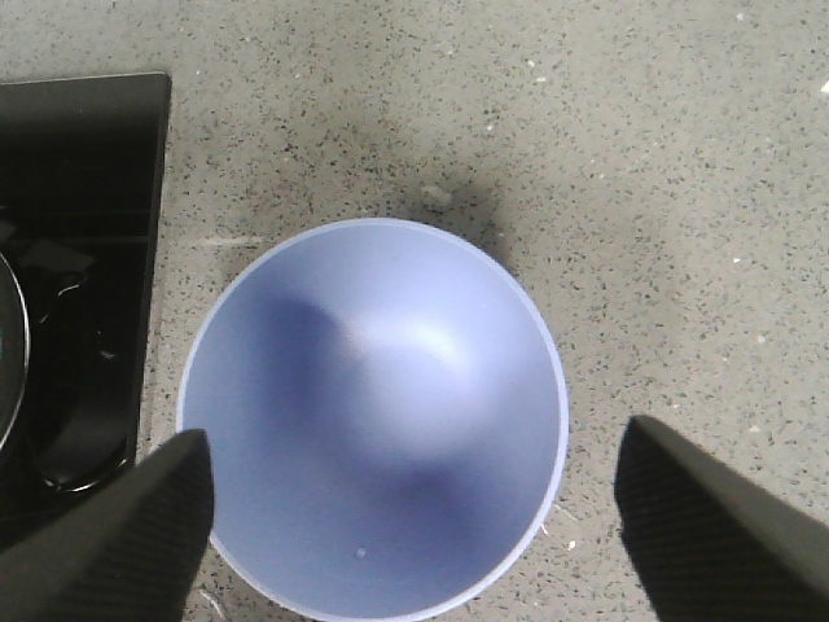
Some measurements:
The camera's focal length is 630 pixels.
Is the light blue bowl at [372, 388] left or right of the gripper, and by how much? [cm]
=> Left 2.1 cm.
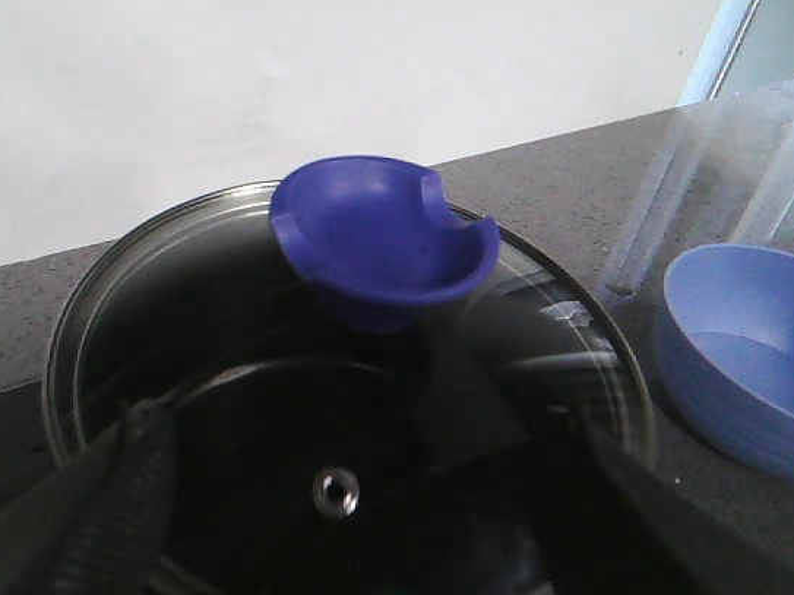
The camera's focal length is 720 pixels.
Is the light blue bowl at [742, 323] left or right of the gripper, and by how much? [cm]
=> Right 23.3 cm.
